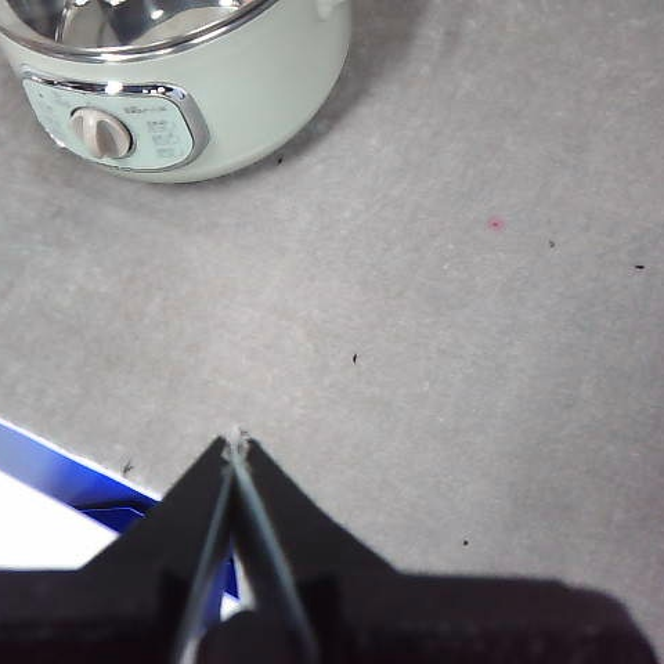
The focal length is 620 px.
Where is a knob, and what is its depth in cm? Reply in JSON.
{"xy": [105, 137], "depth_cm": 39.4}
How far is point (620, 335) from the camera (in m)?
0.378
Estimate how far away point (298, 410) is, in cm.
39.5
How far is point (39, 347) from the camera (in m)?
0.440
